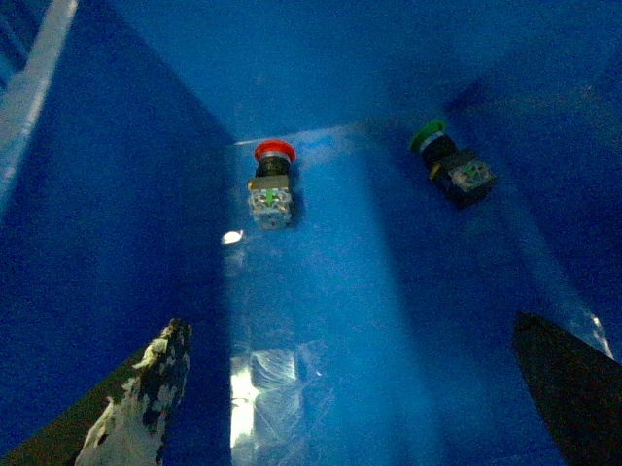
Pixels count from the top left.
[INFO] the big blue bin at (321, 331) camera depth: 28.9 cm
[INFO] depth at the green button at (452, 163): 33.5 cm
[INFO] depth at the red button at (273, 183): 32.6 cm
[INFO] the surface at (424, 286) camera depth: 30.3 cm
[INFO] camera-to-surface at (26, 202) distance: 16.2 cm
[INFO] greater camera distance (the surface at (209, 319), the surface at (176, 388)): the surface at (209, 319)
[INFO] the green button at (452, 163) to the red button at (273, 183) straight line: 15.3 cm
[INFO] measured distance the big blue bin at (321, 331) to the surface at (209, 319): 8.6 cm
